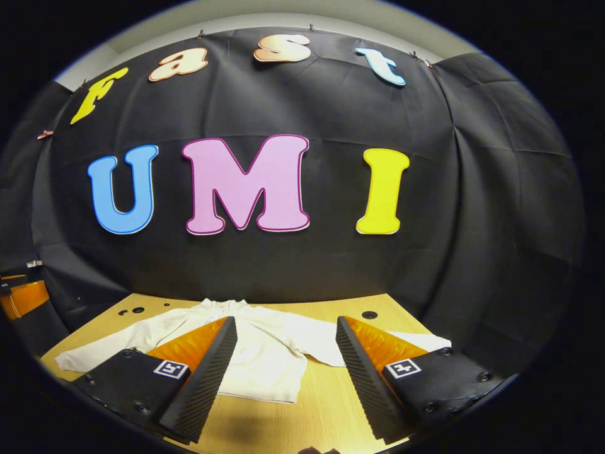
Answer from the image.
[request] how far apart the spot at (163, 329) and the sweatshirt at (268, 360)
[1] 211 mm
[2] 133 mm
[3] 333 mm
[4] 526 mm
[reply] [3]
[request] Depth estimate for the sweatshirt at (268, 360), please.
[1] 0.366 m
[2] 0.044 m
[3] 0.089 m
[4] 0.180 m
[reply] [1]
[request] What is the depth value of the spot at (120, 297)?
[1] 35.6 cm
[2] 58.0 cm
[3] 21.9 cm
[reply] [2]
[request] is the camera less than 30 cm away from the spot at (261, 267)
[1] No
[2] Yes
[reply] [1]
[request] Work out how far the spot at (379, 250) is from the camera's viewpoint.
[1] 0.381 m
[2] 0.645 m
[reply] [2]
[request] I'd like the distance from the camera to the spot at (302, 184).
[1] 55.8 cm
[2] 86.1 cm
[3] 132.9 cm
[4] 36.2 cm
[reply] [1]
